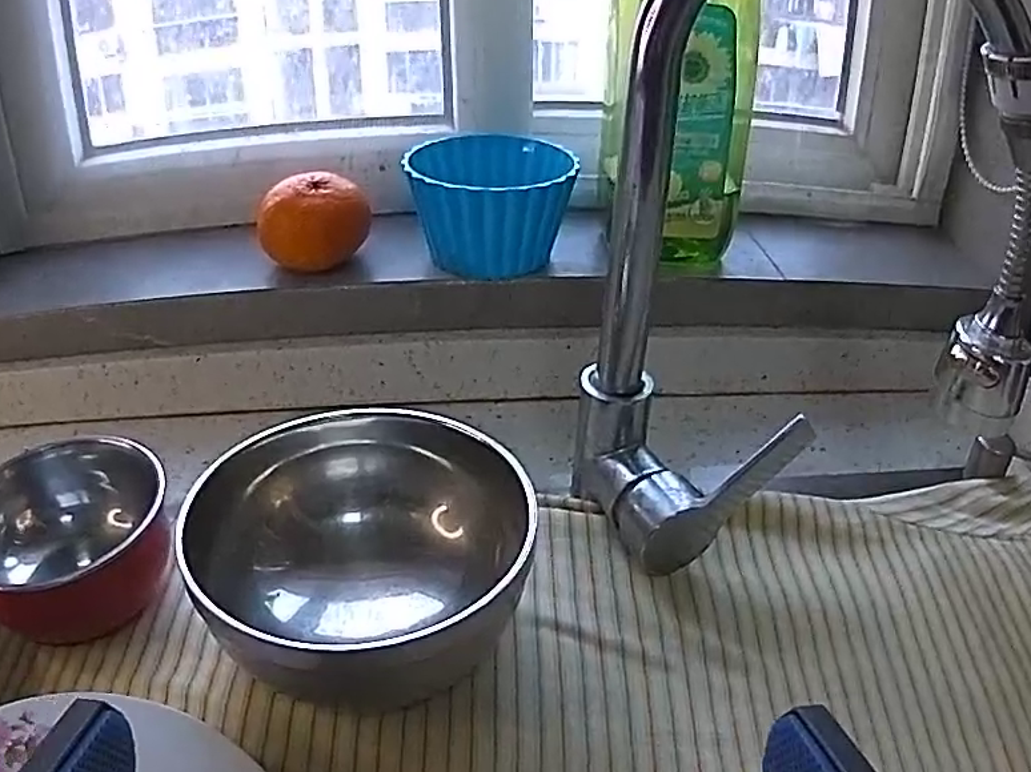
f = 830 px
**Question:** If the photo were cut vertically halfway between the faucet seen at (658, 511) and the blue cup seen at (489, 193), would the blue cup seen at (489, 193) be on the right or left piece?
**Answer:** left

**Question:** Slicing the image top to bottom at a point between the faucet seen at (658, 511) and the blue cup seen at (489, 193), would the blue cup seen at (489, 193) be in the left or right half?
**Answer:** left

**Question:** If a curtain were drawn across the photo starting from the left edge, would the larger steel bowl seen at (356, 554) be hidden before the centre is?
**Answer:** yes

